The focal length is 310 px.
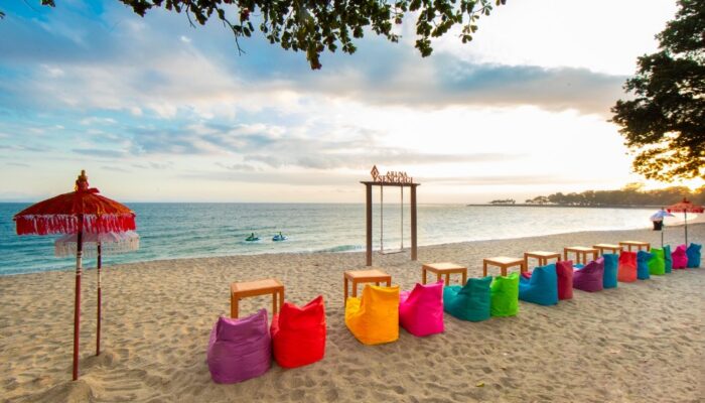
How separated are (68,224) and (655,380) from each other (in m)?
6.17

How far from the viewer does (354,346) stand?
388cm

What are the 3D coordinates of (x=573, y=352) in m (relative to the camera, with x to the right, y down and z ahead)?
(2.76, 1.88, 3.90)

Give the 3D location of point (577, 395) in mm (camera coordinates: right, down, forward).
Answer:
(2182, 1880, 3027)

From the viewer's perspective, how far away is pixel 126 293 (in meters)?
6.79

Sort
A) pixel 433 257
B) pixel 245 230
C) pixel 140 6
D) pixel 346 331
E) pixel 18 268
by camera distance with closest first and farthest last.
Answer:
pixel 140 6, pixel 346 331, pixel 433 257, pixel 18 268, pixel 245 230

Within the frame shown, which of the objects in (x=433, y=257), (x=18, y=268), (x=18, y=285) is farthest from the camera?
(x=18, y=268)

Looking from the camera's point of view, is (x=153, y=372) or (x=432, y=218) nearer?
(x=153, y=372)

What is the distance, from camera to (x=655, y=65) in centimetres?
1400

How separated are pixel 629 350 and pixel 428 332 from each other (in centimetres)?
253

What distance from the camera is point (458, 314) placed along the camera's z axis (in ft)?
15.6

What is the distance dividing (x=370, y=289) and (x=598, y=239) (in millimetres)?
19771

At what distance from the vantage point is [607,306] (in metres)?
5.52

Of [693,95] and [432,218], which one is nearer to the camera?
[693,95]

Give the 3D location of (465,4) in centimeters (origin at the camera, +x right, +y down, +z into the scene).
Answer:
(121, -210, 333)

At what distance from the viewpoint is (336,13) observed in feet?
11.3

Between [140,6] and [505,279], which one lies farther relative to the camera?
[505,279]

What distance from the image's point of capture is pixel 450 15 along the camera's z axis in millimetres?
3426

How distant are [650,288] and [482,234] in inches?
959

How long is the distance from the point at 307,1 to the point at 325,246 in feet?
64.6

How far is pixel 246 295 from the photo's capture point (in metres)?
4.16

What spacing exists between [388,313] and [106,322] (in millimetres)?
4527

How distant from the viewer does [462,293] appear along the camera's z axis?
15.7 feet
